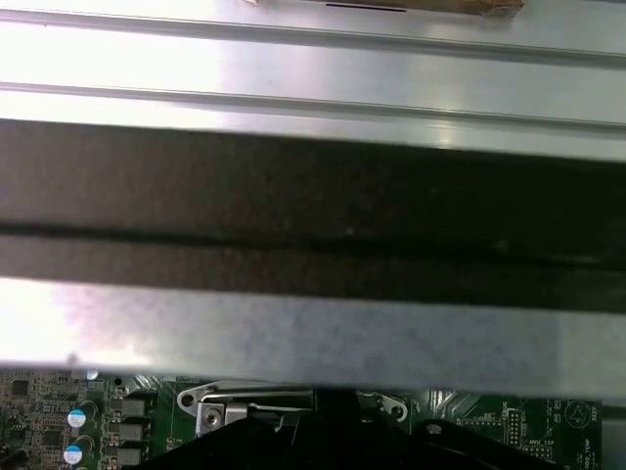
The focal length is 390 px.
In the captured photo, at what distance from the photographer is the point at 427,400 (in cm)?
17.6

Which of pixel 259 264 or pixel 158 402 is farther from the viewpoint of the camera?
pixel 158 402

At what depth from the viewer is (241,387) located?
6.78 inches

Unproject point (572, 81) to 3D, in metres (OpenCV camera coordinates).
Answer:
(0.145, -0.087, 0.213)

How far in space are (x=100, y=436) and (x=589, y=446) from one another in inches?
8.73

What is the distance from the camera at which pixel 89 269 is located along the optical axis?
3.1 centimetres

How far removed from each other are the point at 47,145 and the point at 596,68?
271 millimetres

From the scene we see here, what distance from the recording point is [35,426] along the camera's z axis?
0.557ft

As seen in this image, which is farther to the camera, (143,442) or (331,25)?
(331,25)

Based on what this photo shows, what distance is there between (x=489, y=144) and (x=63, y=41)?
23.6cm

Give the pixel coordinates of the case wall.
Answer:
(313, 206)

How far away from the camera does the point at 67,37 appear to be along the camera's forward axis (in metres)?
0.204

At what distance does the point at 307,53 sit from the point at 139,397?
18.9cm

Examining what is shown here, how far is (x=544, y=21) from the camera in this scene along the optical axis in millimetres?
213

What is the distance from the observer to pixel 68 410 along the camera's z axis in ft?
0.559

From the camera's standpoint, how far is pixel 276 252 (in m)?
0.033

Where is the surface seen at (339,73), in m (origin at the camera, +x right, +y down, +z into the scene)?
(0.016, -0.089, 0.209)

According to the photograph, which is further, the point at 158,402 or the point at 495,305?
the point at 158,402
